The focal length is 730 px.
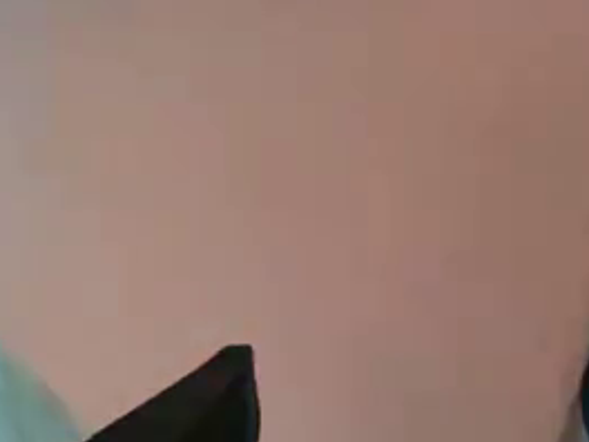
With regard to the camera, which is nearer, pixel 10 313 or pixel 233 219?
pixel 233 219

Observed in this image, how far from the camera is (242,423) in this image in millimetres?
90

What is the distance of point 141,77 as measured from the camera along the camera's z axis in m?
0.174

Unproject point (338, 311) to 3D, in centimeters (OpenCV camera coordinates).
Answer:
(0.9, 1.7, 13.6)

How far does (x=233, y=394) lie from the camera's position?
0.286 feet

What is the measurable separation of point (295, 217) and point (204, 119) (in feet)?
0.110

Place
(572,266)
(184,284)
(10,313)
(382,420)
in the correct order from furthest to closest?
(10,313)
(184,284)
(382,420)
(572,266)

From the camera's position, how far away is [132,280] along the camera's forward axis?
0.593ft

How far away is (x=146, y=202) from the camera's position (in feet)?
0.575

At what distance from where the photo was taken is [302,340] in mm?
143

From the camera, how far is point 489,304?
11.4cm

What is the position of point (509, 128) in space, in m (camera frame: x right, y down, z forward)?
(0.034, -0.014, 0.110)

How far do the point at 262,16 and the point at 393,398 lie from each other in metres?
0.078

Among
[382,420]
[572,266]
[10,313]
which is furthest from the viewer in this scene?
[10,313]

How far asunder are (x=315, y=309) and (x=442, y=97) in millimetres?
48

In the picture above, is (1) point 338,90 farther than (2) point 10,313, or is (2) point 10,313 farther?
(2) point 10,313

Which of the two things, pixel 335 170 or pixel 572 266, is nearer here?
pixel 572 266

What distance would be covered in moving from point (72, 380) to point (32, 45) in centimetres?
9.2

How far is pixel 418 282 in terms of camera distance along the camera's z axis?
123 mm

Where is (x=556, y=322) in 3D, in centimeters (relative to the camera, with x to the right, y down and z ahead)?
(4.0, 1.5, 10.7)

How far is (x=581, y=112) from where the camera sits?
103 mm

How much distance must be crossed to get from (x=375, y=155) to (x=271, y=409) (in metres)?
0.059

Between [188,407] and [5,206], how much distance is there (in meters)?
0.162
